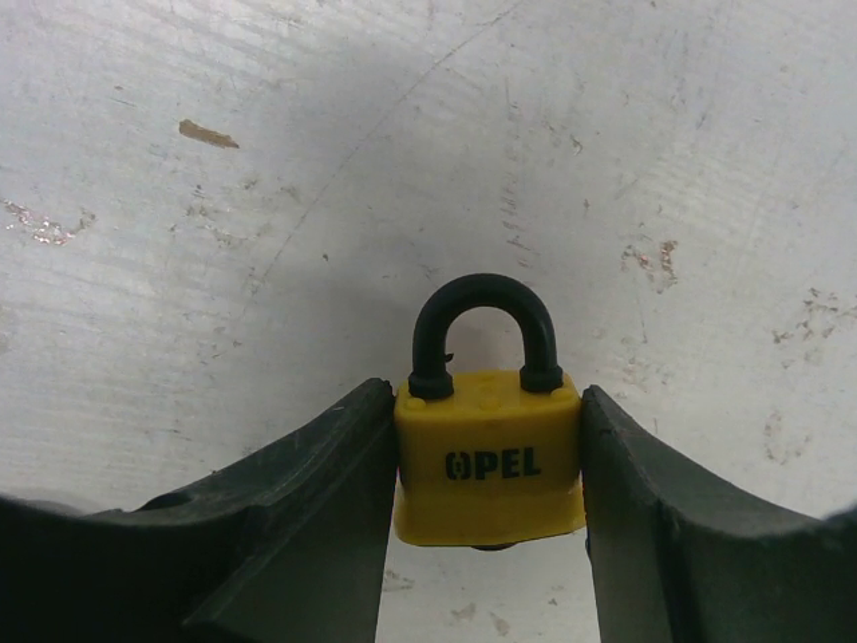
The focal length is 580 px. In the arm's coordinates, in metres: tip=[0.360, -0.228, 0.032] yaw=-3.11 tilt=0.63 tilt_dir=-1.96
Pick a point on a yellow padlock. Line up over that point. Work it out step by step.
Yellow padlock: pixel (485, 462)
Where the gripper would land: (487, 394)
Offset right in the picture ≈ -0.006 m
Offset up in the picture ≈ -0.007 m
Picture right, in the arm's axes = (cos(yaw), sin(yaw)) = (cos(-3.11), sin(-3.11)) = (-1.000, -0.032)
Picture up, in the arm's axes = (-sin(yaw), cos(yaw)) = (0.032, -1.000)
Move = offset right × picture right + offset up × picture up = -0.006 × (-1.000, -0.032) + (-0.007) × (0.032, -1.000) = (0.006, 0.007) m
Target = tip + move = (0.360, -0.228) + (0.006, 0.007) = (0.366, -0.221) m
Length of the move = √(0.006² + 0.007²) = 0.009 m
Already lined up (within 0.02 m)? 0.009 < 0.02, so yes
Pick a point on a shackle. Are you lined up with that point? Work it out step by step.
Shackle: pixel (484, 302)
Where the gripper would land: (487, 394)
Offset right in the picture ≈ -0.003 m
Offset up in the picture ≈ 0.027 m
Picture right, in the arm's axes = (cos(yaw), sin(yaw)) = (cos(-3.11), sin(-3.11)) = (-1.000, -0.032)
Picture up, in the arm's axes = (-sin(yaw), cos(yaw)) = (0.032, -1.000)
Move = offset right × picture right + offset up × picture up = -0.003 × (-1.000, -0.032) + 0.027 × (0.032, -1.000) = (0.004, -0.027) m
Target = tip + move = (0.360, -0.228) + (0.004, -0.027) = (0.364, -0.255) m
Length of the move = √(0.004² + (-0.027)²) = 0.027 m
Lined up (within 0.02 m)? 0.027 ≥ 0.02, so no
